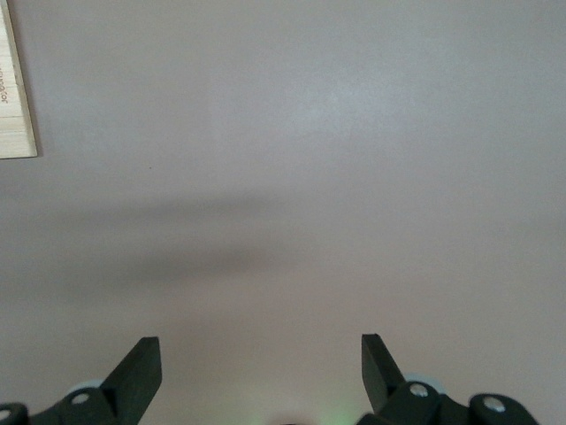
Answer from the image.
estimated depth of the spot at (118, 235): 0.596 m
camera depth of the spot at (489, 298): 0.618 m
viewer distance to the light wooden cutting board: 0.533 m
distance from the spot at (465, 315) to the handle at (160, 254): not in the image
